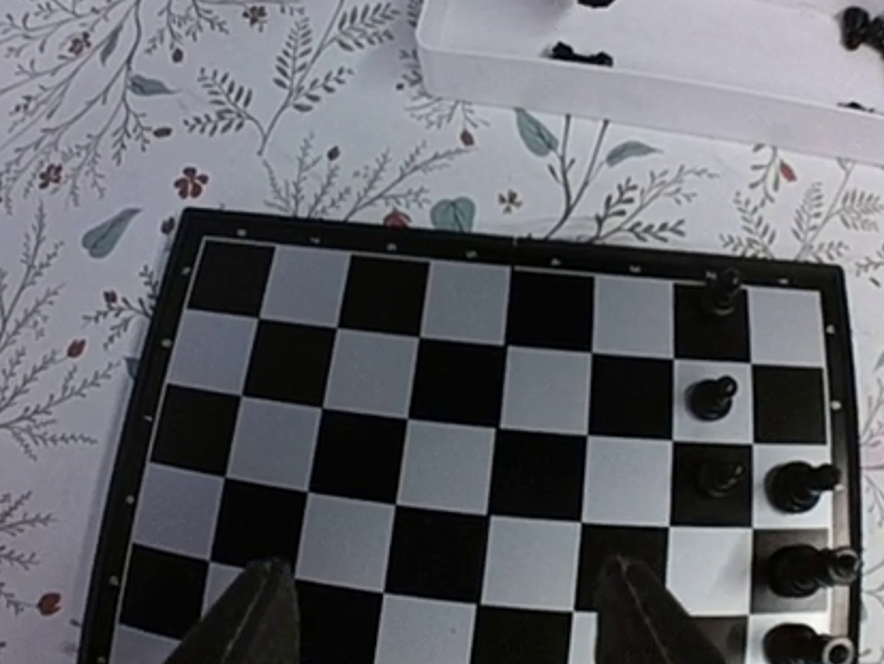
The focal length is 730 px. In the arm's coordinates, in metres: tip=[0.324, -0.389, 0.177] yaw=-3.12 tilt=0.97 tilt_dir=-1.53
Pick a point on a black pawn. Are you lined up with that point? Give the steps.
Black pawn: at (797, 487)
Going straight down, the gripper lands at: (461, 602)
Error right in the picture: about 0.121 m
Error up in the picture: about 0.031 m
Picture right, in the arm's axes = (cos(yaw), sin(yaw)) = (cos(-3.12), sin(-3.12)) = (-1.000, -0.022)
Picture up, in the arm's axes = (-sin(yaw), cos(yaw)) = (0.022, -1.000)
Move = error right * picture right + error up * picture up = 0.121 * (-1.000, -0.022) + 0.031 * (0.022, -1.000) = (-0.120, -0.034) m
Target = tip + move = (0.324, -0.389) + (-0.120, -0.034) = (0.204, -0.423) m
Distance to move = sqrt((-0.120)^2 + (-0.034)^2) = 0.125 m
Lined up (within 0.02 m)? 0.125 >= 0.02, so no
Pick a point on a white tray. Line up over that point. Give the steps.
White tray: at (724, 41)
Going straight down, the gripper lands at: (461, 602)
Error right in the picture: about 0.140 m
Error up in the picture: about 0.257 m
Picture right, in the arm's axes = (cos(yaw), sin(yaw)) = (cos(-3.12), sin(-3.12)) = (-1.000, -0.022)
Picture up, in the arm's axes = (-sin(yaw), cos(yaw)) = (0.022, -1.000)
Move = error right * picture right + error up * picture up = 0.140 * (-1.000, -0.022) + 0.257 * (0.022, -1.000) = (-0.134, -0.260) m
Target = tip + move = (0.324, -0.389) + (-0.134, -0.260) = (0.190, -0.649) m
Distance to move = sqrt((-0.134)^2 + (-0.260)^2) = 0.292 m
Already lined up (within 0.02 m)? 0.292 >= 0.02, so no
